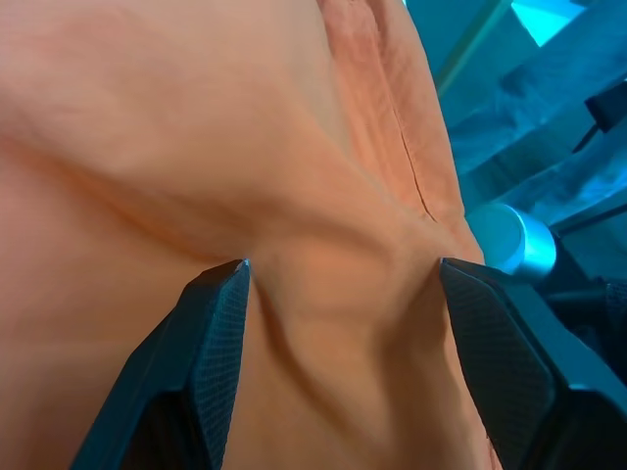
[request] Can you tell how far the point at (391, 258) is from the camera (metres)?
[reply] 0.099 m.
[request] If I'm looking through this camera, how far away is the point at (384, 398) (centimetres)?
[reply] 9.4 cm.
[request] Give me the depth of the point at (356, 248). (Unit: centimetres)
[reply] 9.8 cm.
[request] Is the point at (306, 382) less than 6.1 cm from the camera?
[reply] No.
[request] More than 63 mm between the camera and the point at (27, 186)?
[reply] Yes.
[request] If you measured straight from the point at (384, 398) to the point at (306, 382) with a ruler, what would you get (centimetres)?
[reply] 2.0 cm.
